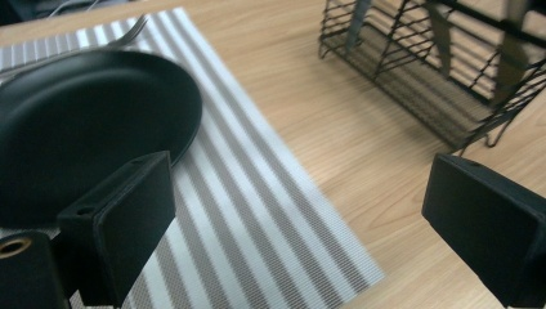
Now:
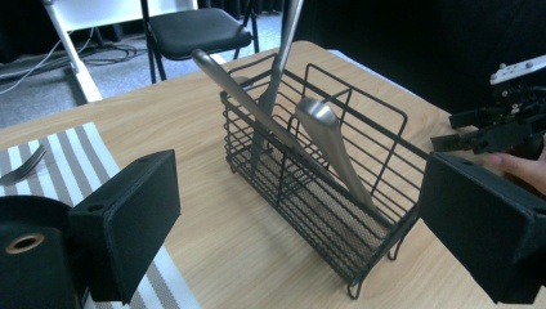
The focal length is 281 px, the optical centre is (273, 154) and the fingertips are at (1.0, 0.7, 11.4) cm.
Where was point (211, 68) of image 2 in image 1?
out of view
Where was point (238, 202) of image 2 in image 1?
[327, 83]
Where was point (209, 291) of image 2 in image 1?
[303, 147]
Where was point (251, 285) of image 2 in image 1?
[345, 147]
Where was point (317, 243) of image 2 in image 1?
[422, 117]
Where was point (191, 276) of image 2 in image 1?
[284, 134]
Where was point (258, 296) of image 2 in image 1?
[349, 157]
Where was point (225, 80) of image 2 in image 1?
out of view
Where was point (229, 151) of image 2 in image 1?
[324, 32]
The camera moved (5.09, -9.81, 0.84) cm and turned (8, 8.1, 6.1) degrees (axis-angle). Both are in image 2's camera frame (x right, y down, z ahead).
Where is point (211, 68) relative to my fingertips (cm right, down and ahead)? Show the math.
In image 1: out of view, so can't triangulate
Depth ≈ 14.4 cm
Right of the camera = (x - centre x) * depth / focal length = (211 - 273) * 14.4 / 281 = -3.2 cm
Down from the camera = (y - centre y) * depth / focal length = (68 - 154) * 14.4 / 281 = -4.4 cm
From the fingertips = (right, down, depth) - fingertips = (-3.2, -4.4, 14.4) - (1.0, 0.7, 11.4) = (-4.2, -5.1, 3.0) cm
Between the fingers? no
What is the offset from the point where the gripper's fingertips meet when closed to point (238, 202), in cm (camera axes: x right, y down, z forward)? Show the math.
In image 1: (327, 83)
Lens distortion: small
Corrected for the turn = (327, 83) rotated by (-8, -8.1, -6.1) degrees = (280, 121)
Parallax in y = 121 - 202 = -81 px
Pixels from centre = 121 - 154 = -33 px
Depth = (focal length * move down - pixels from centre * move ahead) / parallax = (281 * (-9.81) - (-33) * 0.84) / (-81) = (-2756.61 - (-27.72)) / (-81) = -2728.89 / (-81) = 33.7 cm
Right of the camera = (x - centre x) * depth / focal length = (238 - 273) * 33.7 / 281 = -4.2 cm
Down from the camera = (y - centre y) * depth / focal length = (202 - 154) * 33.7 / 281 = 5.8 cm
From the fingertips = (right, down, depth) - fingertips = (-4.2, 5.8, 33.7) - (1.0, 0.7, 11.4) = (-5.2, 5.1, 22.3) cm
Between the fingers? no
